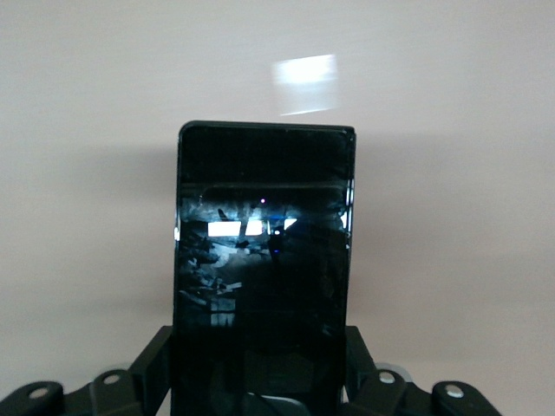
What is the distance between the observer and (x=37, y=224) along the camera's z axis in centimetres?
21.1

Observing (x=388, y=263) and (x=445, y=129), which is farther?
(x=388, y=263)

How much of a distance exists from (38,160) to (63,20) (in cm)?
8.0

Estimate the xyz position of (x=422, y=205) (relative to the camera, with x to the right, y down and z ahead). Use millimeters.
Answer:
(89, -4, 210)

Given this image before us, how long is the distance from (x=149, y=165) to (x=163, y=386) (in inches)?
4.81

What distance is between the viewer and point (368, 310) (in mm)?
230

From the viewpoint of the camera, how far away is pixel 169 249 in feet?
0.708

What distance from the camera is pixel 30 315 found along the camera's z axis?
22.8 cm

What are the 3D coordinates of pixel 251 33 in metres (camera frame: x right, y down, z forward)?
(-0.015, -0.097, 0.182)

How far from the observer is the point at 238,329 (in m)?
0.131

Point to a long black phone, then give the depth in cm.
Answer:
(264,251), 12.9 cm

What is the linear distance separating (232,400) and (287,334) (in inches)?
1.35

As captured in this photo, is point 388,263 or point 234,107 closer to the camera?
point 234,107

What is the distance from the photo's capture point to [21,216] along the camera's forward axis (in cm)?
20.9

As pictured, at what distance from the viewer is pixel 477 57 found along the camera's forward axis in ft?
0.611

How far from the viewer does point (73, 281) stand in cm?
22.1

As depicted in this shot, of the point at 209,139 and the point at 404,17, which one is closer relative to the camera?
the point at 209,139

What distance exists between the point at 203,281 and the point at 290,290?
34 millimetres
